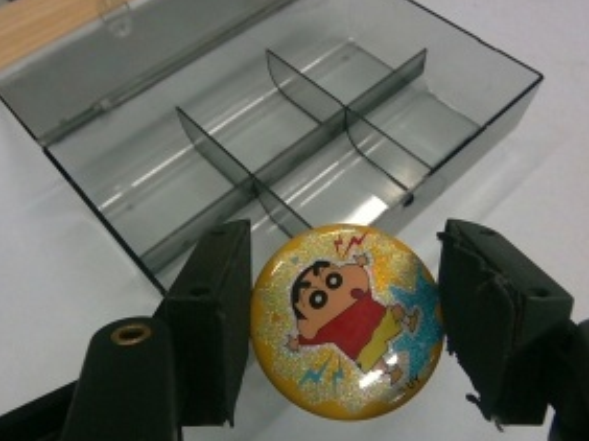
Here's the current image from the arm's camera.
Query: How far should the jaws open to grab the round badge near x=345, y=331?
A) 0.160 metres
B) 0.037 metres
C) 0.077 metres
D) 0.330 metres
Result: B
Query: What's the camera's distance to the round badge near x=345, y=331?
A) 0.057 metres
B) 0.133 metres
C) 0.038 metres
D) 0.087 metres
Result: D
